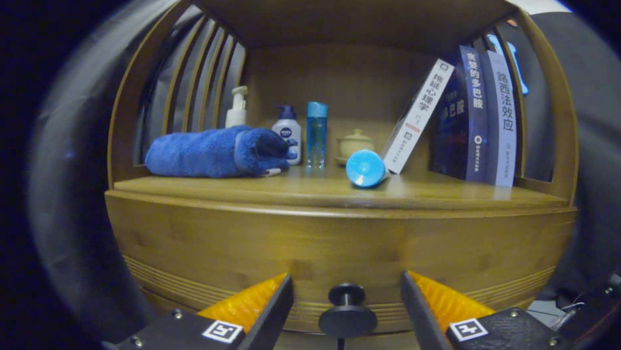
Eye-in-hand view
### The white book at (419, 116) to the dark cap at (286, 113), how far?
a. 540 millimetres
b. 250 millimetres
b. 250 millimetres

### How far does the camera sit from the wooden countertop at (451, 196)?
a. 143 millimetres
b. 902 millimetres
c. 264 millimetres
d. 488 millimetres
a. 143 millimetres

### Depth-wise, which is further back, the dark cap at (286, 113) or point (433, 223)?
a. point (433, 223)
b. the dark cap at (286, 113)
b. the dark cap at (286, 113)

